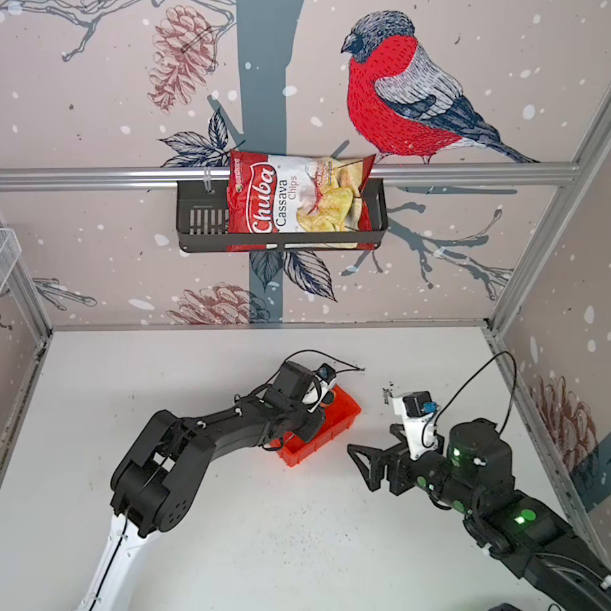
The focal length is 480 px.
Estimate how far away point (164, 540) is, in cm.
88.4
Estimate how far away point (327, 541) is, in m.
0.88
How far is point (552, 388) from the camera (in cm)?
106.1
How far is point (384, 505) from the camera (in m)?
0.92
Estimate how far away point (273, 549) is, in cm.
87.3
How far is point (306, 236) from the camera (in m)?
0.91
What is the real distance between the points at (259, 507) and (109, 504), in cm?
38.5
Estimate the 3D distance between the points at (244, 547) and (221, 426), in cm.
33.5
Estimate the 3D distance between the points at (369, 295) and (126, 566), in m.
0.89
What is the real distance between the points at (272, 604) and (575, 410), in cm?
72.9
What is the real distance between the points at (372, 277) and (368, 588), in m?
0.71
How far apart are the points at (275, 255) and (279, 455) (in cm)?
47.0
